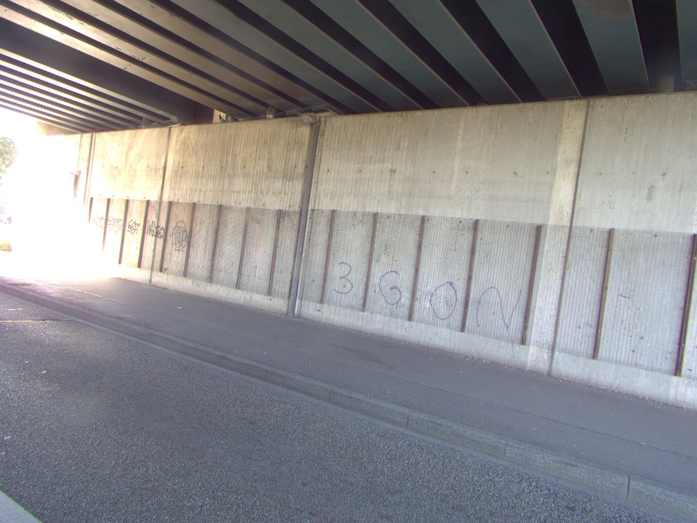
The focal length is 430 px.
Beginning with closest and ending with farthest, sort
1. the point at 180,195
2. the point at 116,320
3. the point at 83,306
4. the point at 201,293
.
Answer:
the point at 116,320 → the point at 83,306 → the point at 201,293 → the point at 180,195

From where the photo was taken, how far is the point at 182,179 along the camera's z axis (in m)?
12.4

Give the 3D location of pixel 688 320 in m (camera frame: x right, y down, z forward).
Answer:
(4.89, 0.82, 6.15)

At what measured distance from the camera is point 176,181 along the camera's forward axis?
12.5 metres

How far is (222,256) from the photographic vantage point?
37.0 ft

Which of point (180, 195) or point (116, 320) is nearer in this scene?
point (116, 320)

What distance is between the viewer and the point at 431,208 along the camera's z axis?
8.38 meters

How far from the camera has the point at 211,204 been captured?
38.1ft

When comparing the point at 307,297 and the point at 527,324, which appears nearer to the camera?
the point at 527,324

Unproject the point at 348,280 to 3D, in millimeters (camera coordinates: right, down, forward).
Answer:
(7, 382, 9228)

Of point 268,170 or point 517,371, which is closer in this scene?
point 517,371

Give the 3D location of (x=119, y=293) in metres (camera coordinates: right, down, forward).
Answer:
(-5.62, 0.76, 10.53)

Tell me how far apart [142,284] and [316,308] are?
6396 millimetres

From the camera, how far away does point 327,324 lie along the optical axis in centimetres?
935

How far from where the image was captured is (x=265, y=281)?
10423 mm

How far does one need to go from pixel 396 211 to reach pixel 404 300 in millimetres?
1740

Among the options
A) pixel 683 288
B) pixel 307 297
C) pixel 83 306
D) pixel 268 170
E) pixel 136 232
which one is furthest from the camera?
pixel 136 232

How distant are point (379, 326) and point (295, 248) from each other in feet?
8.95

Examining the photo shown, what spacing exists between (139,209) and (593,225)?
12.2m

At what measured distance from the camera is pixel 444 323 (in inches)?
317

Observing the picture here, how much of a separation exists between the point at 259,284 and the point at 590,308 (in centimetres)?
708

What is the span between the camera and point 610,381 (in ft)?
21.7

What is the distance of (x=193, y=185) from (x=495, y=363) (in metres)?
9.09
